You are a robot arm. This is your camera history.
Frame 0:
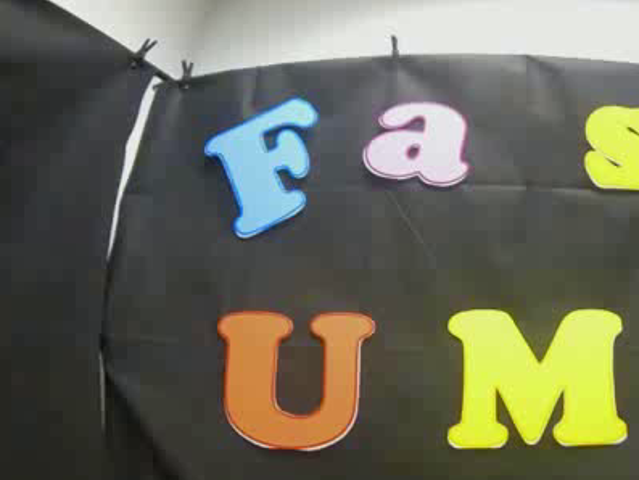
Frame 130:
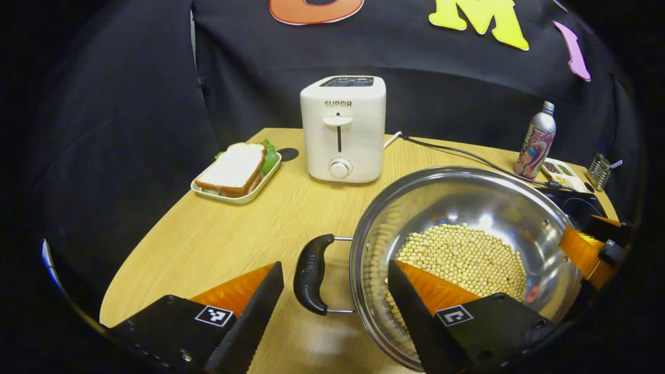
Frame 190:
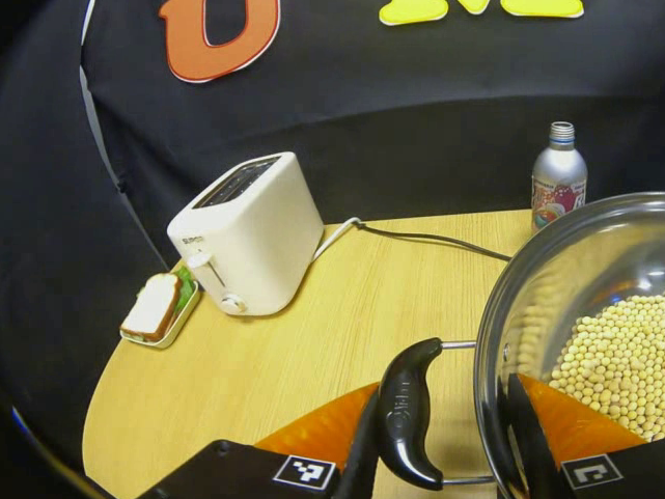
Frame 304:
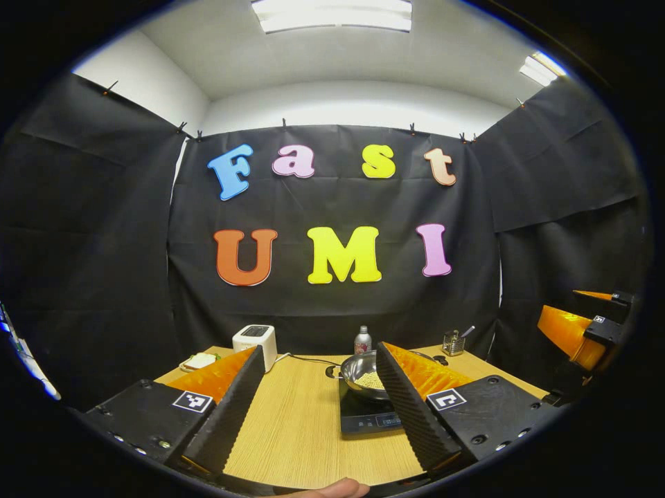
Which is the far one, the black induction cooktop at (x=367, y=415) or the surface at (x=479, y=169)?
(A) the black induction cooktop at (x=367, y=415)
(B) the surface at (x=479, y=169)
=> B
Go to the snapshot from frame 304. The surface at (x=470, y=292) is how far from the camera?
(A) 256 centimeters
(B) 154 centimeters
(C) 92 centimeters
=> C
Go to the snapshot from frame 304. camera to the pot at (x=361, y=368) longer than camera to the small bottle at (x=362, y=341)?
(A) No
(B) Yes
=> A
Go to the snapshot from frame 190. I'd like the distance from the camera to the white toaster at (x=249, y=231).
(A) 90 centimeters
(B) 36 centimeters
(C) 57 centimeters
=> B
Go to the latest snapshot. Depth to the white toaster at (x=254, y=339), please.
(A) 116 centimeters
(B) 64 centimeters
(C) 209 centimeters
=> B
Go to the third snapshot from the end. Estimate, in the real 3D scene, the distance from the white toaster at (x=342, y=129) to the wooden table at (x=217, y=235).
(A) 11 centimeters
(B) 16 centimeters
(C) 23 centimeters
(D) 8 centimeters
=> C
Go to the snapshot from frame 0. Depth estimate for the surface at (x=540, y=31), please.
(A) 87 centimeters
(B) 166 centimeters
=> B
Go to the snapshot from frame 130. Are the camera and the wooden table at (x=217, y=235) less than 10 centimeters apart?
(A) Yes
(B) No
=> B
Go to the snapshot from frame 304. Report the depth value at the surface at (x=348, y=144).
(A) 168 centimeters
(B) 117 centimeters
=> B
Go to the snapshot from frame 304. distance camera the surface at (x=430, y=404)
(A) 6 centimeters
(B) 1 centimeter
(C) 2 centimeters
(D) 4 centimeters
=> A
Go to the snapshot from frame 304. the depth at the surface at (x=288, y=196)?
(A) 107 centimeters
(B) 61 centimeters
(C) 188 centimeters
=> A
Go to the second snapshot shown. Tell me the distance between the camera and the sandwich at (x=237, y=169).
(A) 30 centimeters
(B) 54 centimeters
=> A
